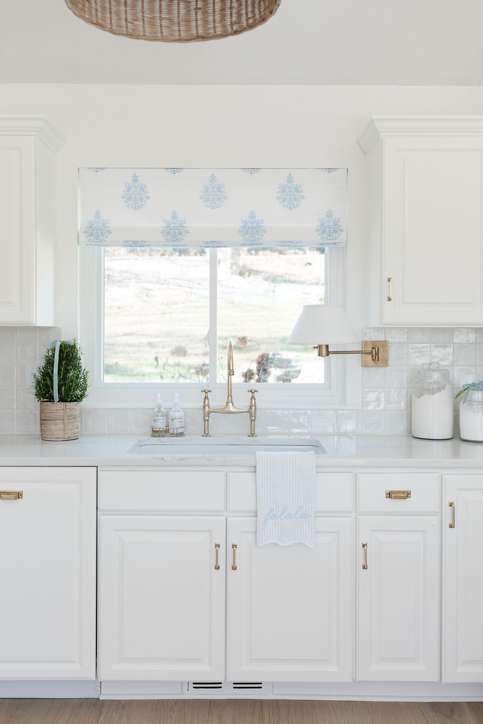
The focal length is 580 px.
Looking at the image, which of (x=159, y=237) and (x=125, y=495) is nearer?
(x=125, y=495)

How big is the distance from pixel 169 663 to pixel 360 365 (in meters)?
1.49

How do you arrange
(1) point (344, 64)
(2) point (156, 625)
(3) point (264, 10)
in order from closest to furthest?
(3) point (264, 10) < (2) point (156, 625) < (1) point (344, 64)

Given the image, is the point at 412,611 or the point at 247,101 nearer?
the point at 412,611

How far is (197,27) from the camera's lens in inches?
51.9

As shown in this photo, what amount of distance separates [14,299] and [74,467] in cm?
78

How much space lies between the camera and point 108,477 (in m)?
2.10

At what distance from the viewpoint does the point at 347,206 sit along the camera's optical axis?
8.82 ft

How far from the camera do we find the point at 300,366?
111 inches

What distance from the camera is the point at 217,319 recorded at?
2824 mm

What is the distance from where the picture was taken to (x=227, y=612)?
2096 millimetres

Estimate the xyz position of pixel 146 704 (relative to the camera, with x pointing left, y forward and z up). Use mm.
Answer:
(357, 2182, -1289)

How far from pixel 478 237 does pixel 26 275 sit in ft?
6.13

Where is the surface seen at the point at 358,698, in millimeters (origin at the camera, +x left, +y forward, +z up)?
(-439, 2184, -1269)

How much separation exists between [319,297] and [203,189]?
75 cm

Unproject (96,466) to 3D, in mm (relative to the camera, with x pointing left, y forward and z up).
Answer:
(529, 2113, -381)

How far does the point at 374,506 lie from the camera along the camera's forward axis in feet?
6.89

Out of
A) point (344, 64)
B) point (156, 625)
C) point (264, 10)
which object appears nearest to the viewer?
point (264, 10)

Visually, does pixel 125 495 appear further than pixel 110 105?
No

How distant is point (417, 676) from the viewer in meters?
2.10

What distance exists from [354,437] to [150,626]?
1.15 meters

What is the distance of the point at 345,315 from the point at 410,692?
150cm

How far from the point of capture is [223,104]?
105 inches
